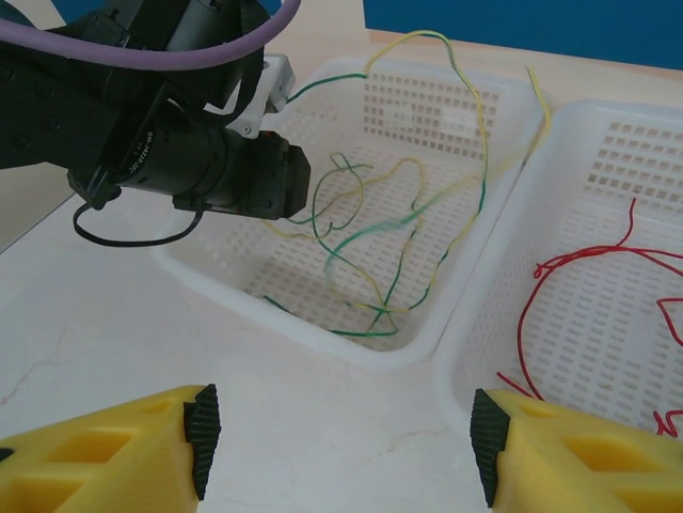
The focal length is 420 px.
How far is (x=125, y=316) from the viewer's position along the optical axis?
45.2 centimetres

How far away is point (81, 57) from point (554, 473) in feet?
0.621

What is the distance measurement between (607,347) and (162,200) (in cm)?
52.9

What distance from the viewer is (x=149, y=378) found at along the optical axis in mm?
403

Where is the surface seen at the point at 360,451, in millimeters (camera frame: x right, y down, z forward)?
(17, 157, 336)

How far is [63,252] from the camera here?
0.527 meters

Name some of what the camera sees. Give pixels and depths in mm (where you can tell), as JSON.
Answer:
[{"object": "red cable", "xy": [596, 252]}, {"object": "pale table", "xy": [160, 342], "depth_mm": 427}]

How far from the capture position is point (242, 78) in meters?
0.233

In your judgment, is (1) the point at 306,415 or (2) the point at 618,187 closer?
(1) the point at 306,415

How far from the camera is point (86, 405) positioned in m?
0.396

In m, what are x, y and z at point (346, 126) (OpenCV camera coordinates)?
(0.009, -0.170, 0.549)

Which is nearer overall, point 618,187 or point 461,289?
point 461,289

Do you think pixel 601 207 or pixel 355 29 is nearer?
pixel 601 207

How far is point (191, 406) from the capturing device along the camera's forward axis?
0.080m

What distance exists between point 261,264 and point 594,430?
411 mm

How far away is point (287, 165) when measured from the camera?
29.8 centimetres

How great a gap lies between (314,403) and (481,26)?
40.8 centimetres

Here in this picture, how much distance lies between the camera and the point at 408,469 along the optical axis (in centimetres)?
32.3
